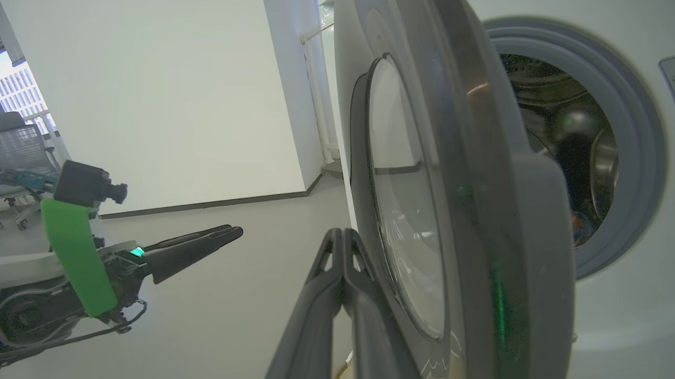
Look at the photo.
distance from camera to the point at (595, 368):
28 centimeters
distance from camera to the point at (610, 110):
23 centimeters
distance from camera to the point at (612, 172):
25 centimeters
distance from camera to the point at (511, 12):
26 centimeters
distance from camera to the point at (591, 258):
27 centimeters
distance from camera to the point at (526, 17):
25 centimeters
